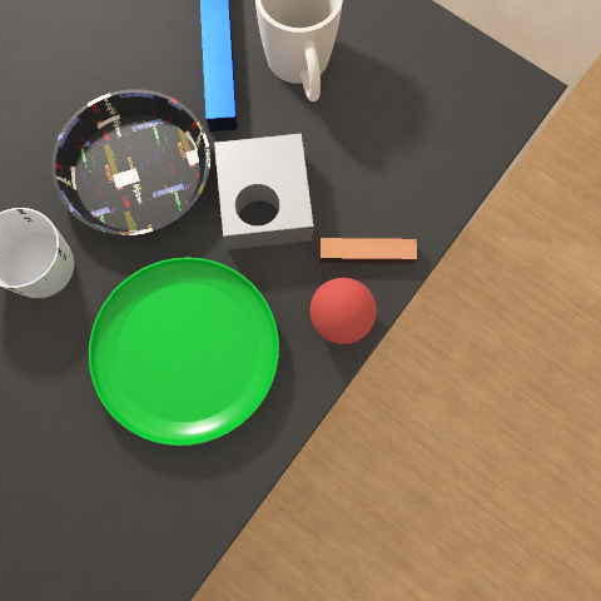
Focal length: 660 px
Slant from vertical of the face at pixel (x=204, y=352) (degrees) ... 90
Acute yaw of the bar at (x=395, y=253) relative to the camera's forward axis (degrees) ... 87
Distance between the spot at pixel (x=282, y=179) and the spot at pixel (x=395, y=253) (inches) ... 5
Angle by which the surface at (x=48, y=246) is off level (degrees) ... 0
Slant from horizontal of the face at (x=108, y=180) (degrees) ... 0
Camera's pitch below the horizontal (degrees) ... 76
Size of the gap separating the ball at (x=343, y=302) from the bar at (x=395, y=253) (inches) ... 1
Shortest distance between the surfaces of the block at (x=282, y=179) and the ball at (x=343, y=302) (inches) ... 2
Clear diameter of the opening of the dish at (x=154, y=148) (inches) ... 5
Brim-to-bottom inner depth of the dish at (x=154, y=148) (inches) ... 1
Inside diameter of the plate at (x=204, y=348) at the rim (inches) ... 6
